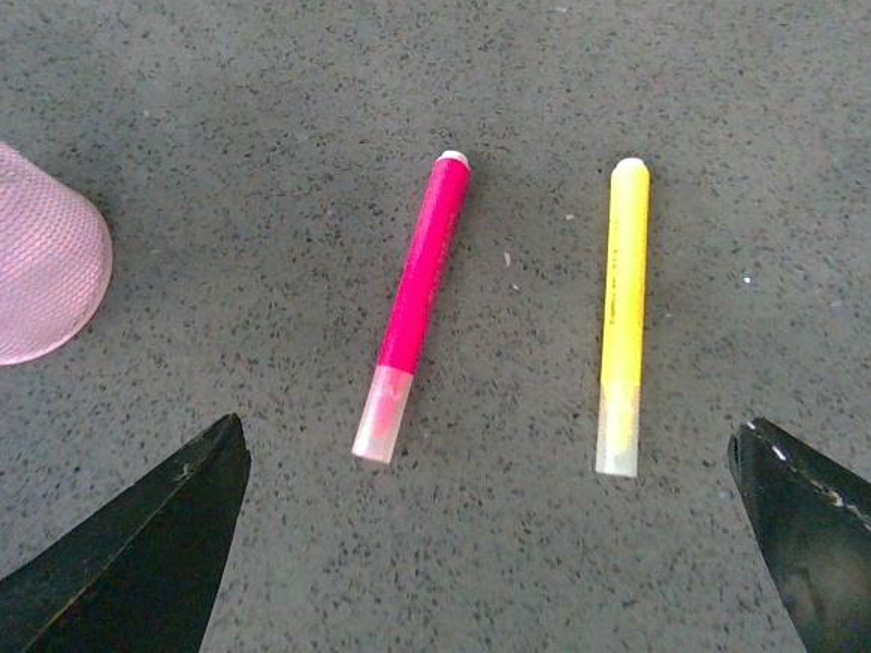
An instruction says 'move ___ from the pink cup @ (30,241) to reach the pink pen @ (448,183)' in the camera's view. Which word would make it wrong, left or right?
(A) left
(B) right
A
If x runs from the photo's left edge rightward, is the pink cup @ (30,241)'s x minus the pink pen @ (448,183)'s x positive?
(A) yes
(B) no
B
